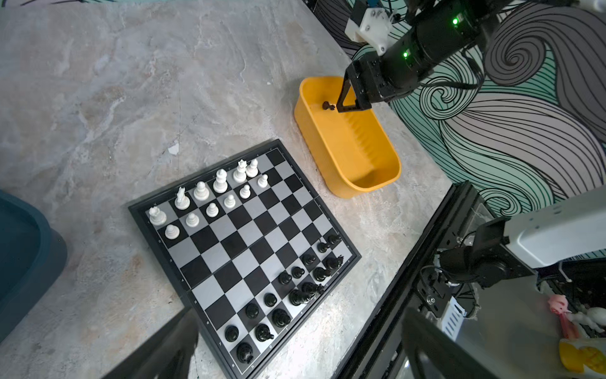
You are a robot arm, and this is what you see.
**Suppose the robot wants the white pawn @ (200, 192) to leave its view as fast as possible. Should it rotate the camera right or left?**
right

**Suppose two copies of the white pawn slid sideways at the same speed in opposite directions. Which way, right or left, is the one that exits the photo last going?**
right

